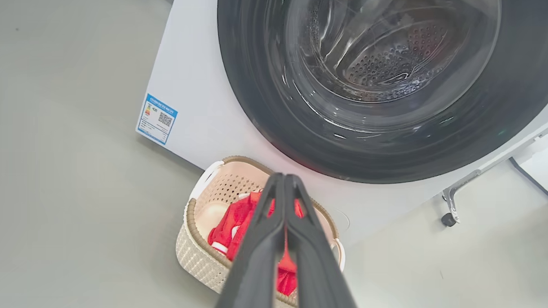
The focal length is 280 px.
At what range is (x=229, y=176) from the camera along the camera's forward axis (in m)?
0.539

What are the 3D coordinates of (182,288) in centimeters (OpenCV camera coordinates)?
(-14.8, 21.9, 45.0)

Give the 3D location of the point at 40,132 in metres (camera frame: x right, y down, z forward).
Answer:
(-0.360, -0.034, 0.422)

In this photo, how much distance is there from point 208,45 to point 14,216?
1.186 feet

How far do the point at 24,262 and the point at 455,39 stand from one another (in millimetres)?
653

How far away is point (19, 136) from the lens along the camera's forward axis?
0.400 m

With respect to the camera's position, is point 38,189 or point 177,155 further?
point 177,155

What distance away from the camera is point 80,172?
434 mm

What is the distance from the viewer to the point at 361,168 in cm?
47.0

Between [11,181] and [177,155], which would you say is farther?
[177,155]

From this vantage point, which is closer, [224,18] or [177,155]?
[224,18]

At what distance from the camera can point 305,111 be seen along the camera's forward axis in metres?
0.470

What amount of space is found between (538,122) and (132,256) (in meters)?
0.643

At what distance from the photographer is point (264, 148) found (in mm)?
542

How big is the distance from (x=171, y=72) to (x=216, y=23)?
133 millimetres

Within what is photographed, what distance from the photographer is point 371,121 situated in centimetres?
46.8

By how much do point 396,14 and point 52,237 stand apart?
575mm

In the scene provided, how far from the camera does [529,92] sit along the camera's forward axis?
368 mm

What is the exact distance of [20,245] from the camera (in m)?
0.346

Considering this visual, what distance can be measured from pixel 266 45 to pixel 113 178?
0.332 m

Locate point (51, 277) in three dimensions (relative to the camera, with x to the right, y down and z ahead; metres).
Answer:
(-0.288, 0.161, 0.352)
